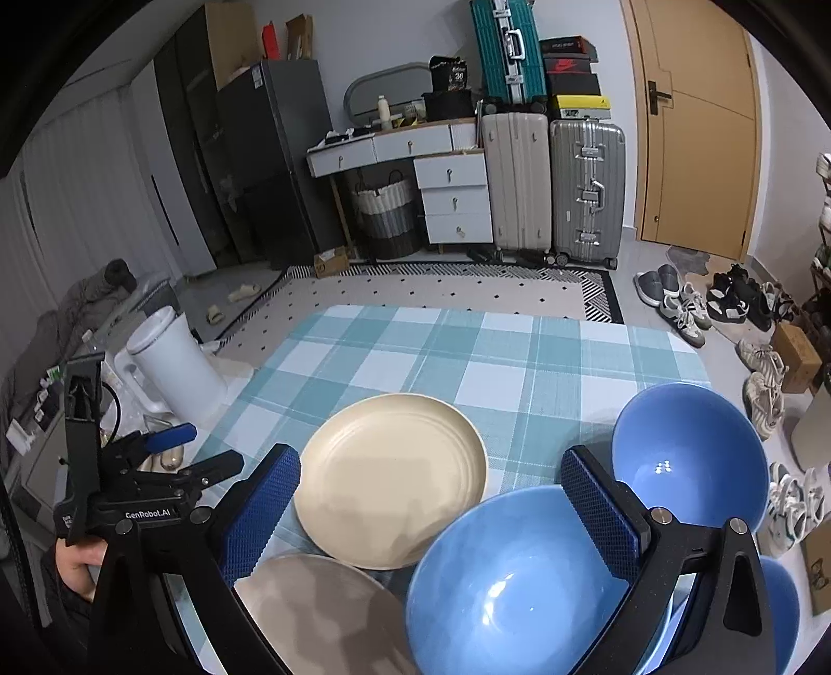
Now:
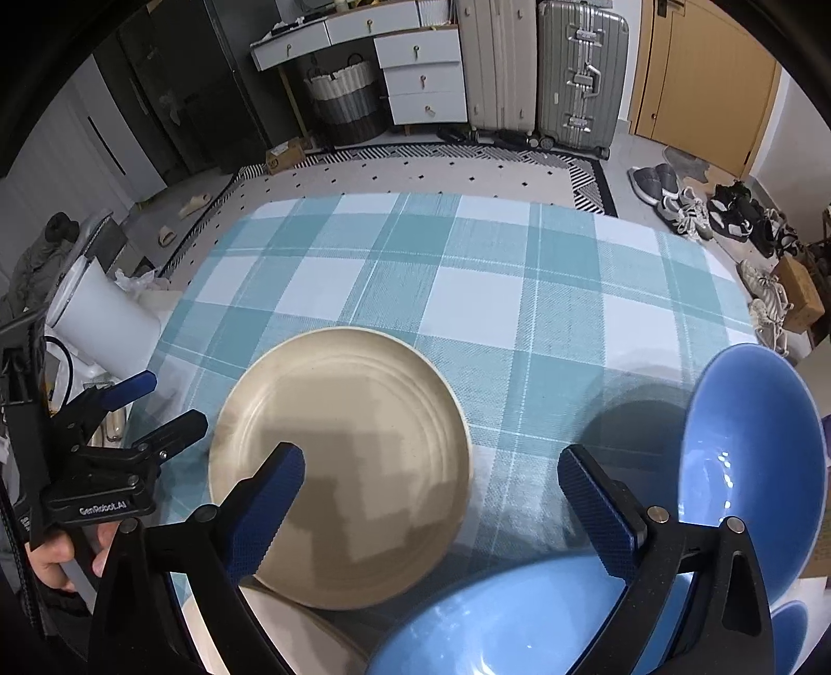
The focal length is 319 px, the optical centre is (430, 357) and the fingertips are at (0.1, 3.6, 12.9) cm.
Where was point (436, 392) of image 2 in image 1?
[467, 435]
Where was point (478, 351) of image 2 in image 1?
[493, 413]
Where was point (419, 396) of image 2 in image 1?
[455, 439]
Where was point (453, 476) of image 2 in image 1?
[474, 488]
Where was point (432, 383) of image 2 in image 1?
[465, 429]
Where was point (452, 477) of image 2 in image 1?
[474, 488]
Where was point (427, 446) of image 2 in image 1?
[459, 470]
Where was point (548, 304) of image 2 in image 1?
[542, 384]
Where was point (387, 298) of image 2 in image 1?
[433, 380]
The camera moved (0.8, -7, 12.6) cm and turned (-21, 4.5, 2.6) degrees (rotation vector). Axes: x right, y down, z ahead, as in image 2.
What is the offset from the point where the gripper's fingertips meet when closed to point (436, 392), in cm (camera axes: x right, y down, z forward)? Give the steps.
In image 1: (467, 435)
Lens distortion: small
With the camera's turn undone = (467, 435) rotated by (21, -4.5, -2.6) degrees = (442, 315)
Disparity in y = 315 - 392 = -77 px
Pixels from centre = 315 - 357 = -42 px
Depth = (focal length · move down - pixels from centre · move ahead) / disparity = (319 · (-7) - (-42) · 12.6) / (-77) = (-2233 - (-529.2)) / (-77) = -1703.8 / (-77) = 22.1 cm
Right of the camera = (x - centre x) · depth / focal length = (436 - 430) · 22.1 / 319 = 0.4 cm
Down from the camera = (y - centre y) · depth / focal length = (392 - 357) · 22.1 / 319 = 2.4 cm
Offset = (right, down, depth) - fingertips = (0.4, 2.4, 22.1) - (0.1, 3.6, 12.9) = (0.3, -1.2, 9.2) cm
Between the fingers? no
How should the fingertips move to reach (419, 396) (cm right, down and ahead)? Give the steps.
In image 1: (455, 439)
Lens distortion: small
With the camera's turn undone = (455, 439) rotated by (21, -4.5, -2.6) degrees = (430, 319)
Disparity in y = 319 - 396 = -77 px
Pixels from centre = 319 - 357 = -38 px
Depth = (focal length · move down - pixels from centre · move ahead) / disparity = (319 · (-7) - (-38) · 12.6) / (-77) = (-2233 - (-478.8)) / (-77) = -1754.2 / (-77) = 22.8 cm
Right of the camera = (x - centre x) · depth / focal length = (419 - 430) · 22.8 / 319 = -0.8 cm
Down from the camera = (y - centre y) · depth / focal length = (396 - 357) · 22.8 / 319 = 2.8 cm
Offset = (right, down, depth) - fingertips = (-0.8, 2.8, 22.8) - (0.1, 3.6, 12.9) = (-0.9, -0.8, 9.9) cm
Between the fingers? no
